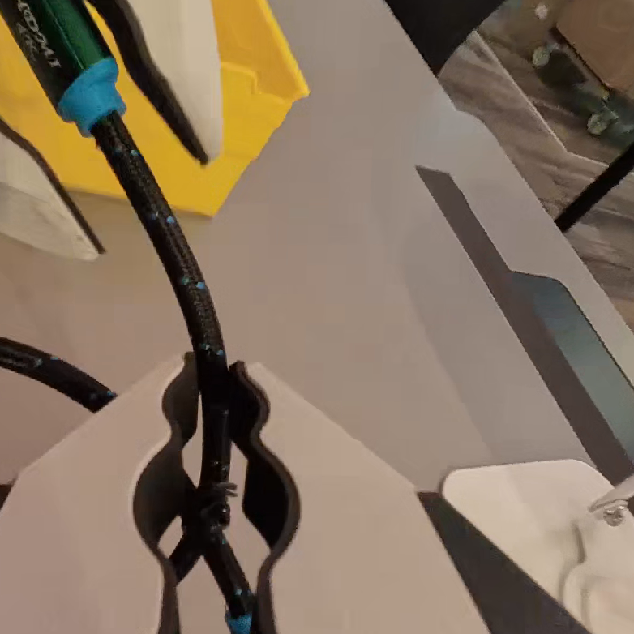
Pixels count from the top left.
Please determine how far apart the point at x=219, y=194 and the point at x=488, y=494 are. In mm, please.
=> About 254 mm apart.
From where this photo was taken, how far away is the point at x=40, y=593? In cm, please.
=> Depth: 6.9 cm.
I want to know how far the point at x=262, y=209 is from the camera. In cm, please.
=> The camera is 49.4 cm from the point at x=262, y=209.
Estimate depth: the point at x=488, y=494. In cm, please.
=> It's 40.8 cm away.
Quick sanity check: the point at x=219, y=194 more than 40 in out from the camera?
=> Nope
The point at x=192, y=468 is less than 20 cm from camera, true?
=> Nope
